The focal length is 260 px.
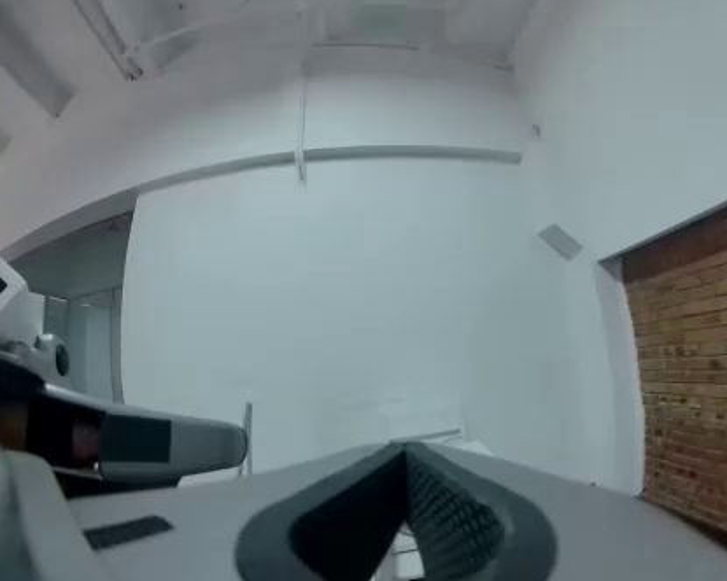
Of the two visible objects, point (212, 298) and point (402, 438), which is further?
point (212, 298)

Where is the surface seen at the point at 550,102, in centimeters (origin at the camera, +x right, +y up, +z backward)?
(103.2, 113.4, -112.8)

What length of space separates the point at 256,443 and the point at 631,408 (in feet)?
5.764

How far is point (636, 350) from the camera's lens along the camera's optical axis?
2.811 ft

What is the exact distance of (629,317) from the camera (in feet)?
2.971

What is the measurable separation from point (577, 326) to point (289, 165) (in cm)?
168.1

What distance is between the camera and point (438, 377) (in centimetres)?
103.6

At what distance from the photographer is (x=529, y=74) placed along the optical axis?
125.0cm

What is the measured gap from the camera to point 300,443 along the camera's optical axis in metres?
0.993

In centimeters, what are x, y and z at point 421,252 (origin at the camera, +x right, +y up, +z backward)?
(25.7, 17.2, -116.7)

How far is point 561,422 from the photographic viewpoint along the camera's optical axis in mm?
954

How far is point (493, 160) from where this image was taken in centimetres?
130.1

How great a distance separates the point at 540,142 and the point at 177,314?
210.8 centimetres

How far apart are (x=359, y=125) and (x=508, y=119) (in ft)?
2.983

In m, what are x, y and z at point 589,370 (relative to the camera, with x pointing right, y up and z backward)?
(1.105, -0.389, -0.981)

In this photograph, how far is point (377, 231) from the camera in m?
1.195

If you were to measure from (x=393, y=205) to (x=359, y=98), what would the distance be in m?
0.716

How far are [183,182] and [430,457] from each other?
1698 mm

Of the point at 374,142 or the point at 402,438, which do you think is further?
the point at 374,142

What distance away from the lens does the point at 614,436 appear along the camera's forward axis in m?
0.786
